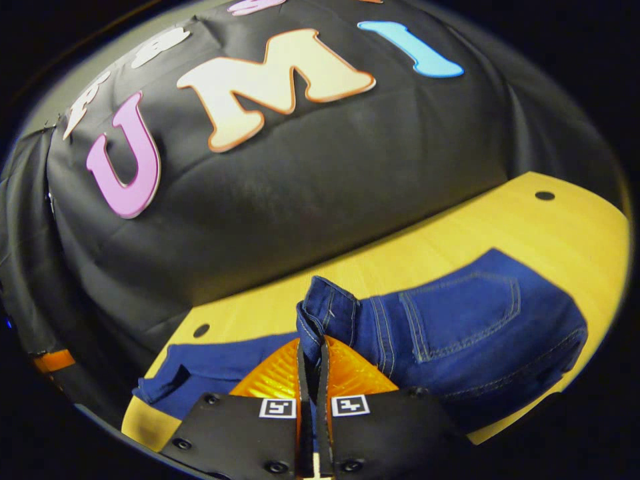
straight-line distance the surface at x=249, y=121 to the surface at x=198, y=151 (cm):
9
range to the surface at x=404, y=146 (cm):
29
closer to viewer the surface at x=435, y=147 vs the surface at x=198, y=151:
surface at x=198, y=151
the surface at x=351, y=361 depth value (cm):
10
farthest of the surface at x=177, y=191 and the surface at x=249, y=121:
surface at x=177, y=191
